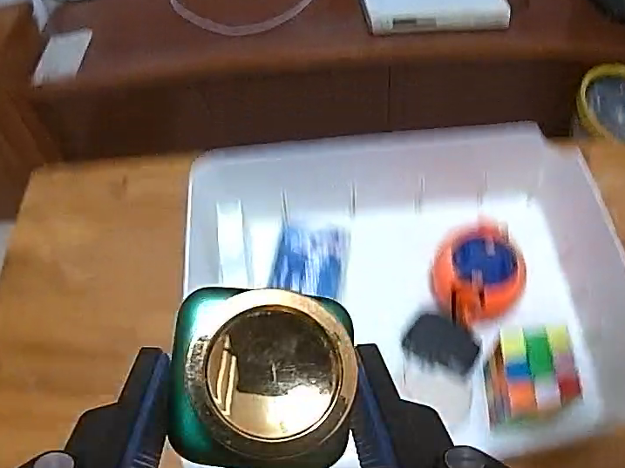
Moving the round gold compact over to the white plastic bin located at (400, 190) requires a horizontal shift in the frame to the right.
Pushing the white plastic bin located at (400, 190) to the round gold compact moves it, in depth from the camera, closer
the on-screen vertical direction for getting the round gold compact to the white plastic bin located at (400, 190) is up
